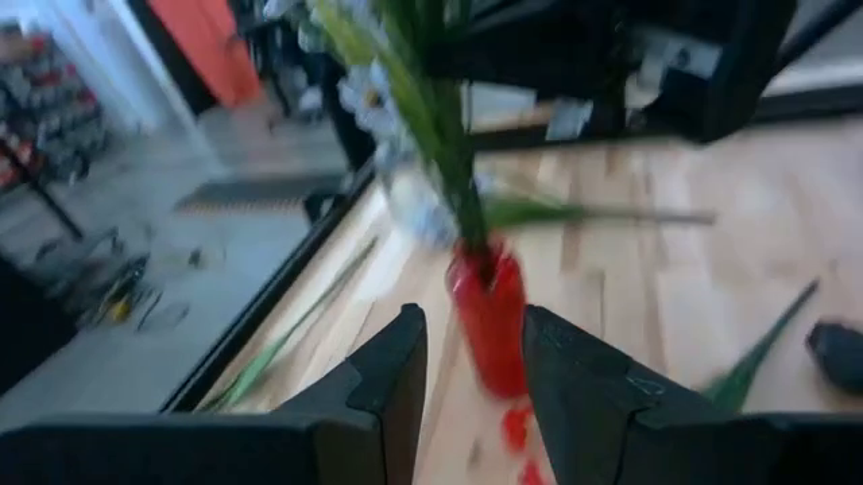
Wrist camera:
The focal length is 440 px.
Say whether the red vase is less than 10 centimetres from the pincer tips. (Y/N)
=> N
